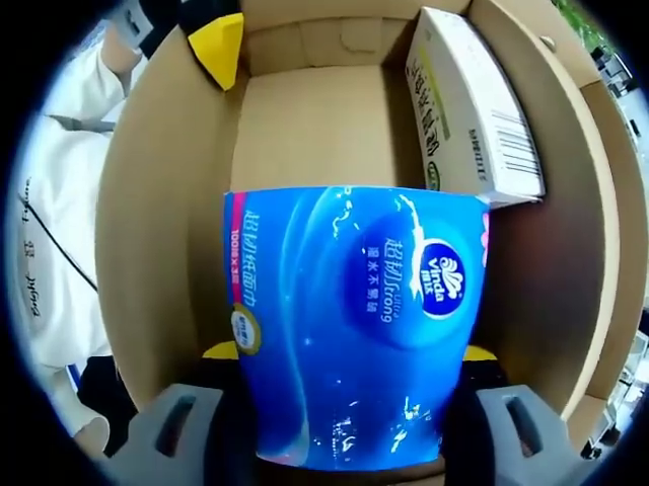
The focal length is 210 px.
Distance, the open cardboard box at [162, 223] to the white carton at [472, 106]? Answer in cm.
12.9 centimetres

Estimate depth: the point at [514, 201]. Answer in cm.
6.1 centimetres

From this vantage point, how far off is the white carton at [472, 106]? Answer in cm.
5.7 centimetres

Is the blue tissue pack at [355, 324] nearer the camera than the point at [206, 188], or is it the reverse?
the blue tissue pack at [355, 324]

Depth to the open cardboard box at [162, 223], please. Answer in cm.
6.3 centimetres

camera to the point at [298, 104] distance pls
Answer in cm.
11.8 centimetres

